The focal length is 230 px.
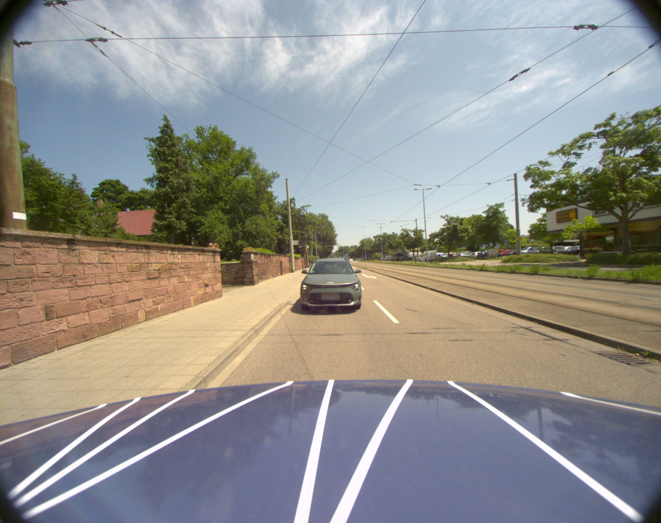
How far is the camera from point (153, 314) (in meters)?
5.90

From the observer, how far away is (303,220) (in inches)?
1562

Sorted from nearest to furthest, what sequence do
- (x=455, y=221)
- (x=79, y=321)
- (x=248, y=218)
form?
(x=79, y=321)
(x=248, y=218)
(x=455, y=221)

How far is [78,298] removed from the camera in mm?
4218

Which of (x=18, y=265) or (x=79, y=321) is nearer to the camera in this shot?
(x=18, y=265)

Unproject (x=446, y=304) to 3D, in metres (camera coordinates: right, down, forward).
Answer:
(4.08, 1.41, 8.24)

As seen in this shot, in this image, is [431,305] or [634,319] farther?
[431,305]

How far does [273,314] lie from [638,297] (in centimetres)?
1119

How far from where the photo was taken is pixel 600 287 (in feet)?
30.2

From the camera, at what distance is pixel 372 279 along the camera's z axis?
1763 cm

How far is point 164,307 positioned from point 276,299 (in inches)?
155

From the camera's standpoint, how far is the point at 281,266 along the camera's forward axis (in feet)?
71.4

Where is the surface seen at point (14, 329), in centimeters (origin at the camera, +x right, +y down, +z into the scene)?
(-458, 94, 335)

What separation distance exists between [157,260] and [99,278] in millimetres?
1616

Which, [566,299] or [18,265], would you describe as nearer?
[18,265]

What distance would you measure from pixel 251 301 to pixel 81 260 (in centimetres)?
531

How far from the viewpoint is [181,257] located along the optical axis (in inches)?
280

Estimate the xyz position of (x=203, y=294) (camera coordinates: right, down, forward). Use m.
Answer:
(-4.50, 1.06, 8.15)

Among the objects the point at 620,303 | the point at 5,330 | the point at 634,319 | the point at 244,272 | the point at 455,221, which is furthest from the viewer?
the point at 455,221

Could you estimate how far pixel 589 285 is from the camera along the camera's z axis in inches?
379

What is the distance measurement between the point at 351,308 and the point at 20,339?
584 cm

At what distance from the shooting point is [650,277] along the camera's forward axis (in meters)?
8.63

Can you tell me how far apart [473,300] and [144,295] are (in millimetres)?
9794
